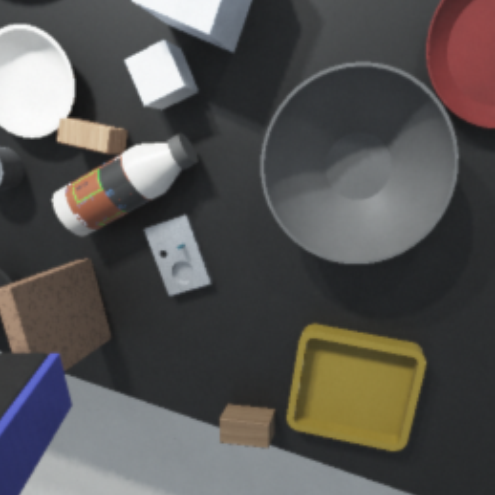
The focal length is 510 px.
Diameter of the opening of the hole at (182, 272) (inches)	1.0
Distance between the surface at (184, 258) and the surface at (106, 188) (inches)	3.9
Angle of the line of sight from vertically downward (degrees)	17
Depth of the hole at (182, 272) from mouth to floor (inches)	0.3
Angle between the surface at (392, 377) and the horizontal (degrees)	0
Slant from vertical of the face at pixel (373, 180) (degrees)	89
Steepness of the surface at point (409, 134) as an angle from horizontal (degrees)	44
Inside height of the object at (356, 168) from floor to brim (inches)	2.4
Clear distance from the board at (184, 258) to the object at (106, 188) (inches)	0.9
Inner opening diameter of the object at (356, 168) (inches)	6.1
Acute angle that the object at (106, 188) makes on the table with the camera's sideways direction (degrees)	28
